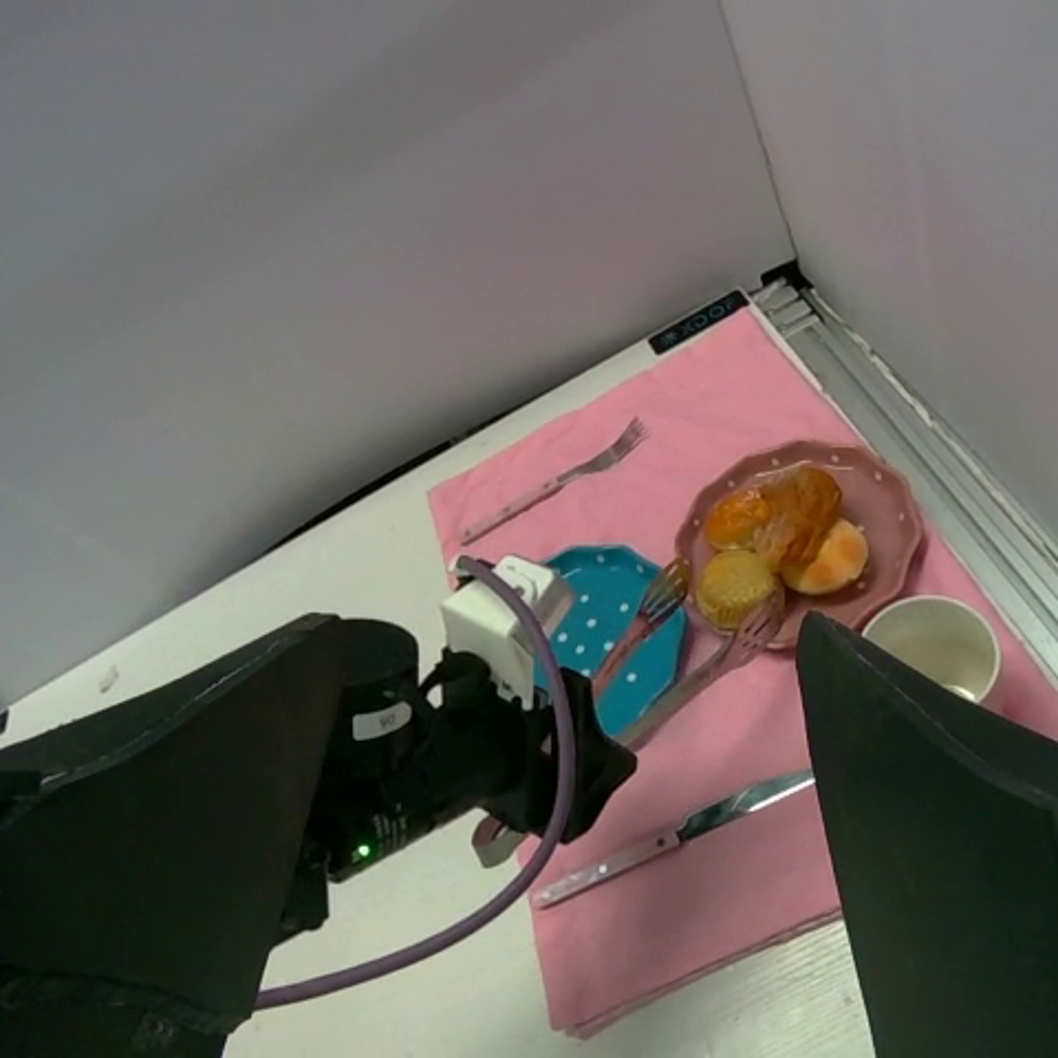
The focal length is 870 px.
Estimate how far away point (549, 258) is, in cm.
83.8
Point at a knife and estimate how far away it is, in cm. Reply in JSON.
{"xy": [763, 794], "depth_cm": 60.3}
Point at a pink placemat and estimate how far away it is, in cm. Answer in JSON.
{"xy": [748, 887], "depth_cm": 57.4}
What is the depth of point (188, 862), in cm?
9.5
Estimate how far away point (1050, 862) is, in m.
0.069
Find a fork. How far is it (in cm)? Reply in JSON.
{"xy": [635, 430], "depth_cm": 84.9}
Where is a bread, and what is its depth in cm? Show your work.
Pixel: (732, 585)
Edges: (701, 612), (761, 561)
Span in pixels = √((761 − 701)² + (612 − 561)²) = 79 px
True span ≈ 6.0 cm
Distance = focal length × true span / span in pixels = 870 × 6.0 / 79 = 66.1 cm
